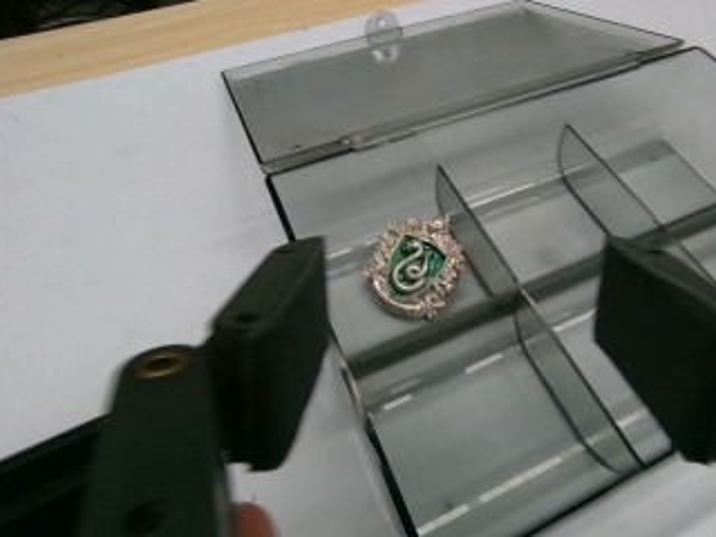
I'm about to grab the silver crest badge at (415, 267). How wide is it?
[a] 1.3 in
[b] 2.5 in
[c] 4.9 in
a
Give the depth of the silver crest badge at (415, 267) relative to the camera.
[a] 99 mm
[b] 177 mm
b
